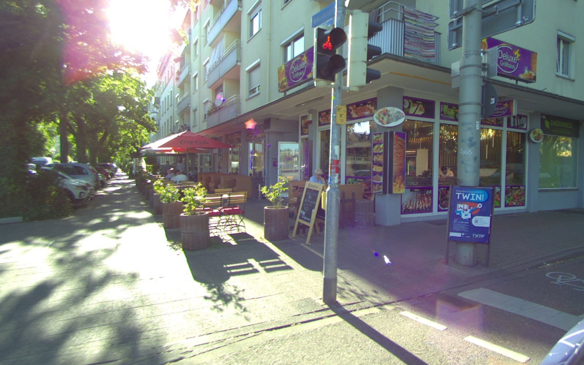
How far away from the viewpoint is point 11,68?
7934 millimetres

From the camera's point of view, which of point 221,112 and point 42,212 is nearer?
point 42,212

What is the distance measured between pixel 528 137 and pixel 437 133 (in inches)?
171

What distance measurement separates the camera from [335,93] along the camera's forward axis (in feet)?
12.6

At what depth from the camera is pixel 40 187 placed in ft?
32.3

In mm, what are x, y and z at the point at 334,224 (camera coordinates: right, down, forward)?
(980, 937, 7869)

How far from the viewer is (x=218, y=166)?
23.2 metres

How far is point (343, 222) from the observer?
7639 millimetres

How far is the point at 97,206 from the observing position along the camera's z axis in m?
12.6

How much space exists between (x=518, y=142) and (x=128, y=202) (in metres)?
14.5

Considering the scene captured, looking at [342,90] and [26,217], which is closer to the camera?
[342,90]

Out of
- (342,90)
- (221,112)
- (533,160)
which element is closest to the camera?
(342,90)

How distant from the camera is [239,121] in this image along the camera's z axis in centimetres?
1473

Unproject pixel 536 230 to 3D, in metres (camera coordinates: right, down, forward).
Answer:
(5.54, 1.05, 7.63)

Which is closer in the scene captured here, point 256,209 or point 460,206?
point 460,206

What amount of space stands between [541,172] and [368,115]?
805cm

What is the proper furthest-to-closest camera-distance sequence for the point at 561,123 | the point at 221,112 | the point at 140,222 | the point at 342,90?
the point at 221,112
the point at 561,123
the point at 140,222
the point at 342,90

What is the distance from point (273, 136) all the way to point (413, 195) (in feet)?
23.0

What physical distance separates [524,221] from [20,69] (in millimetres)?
12782

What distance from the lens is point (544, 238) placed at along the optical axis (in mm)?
6841

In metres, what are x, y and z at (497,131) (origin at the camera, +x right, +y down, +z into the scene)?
(7.23, -1.73, 11.79)

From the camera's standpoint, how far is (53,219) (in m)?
9.27

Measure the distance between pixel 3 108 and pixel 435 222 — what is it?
11.0 m
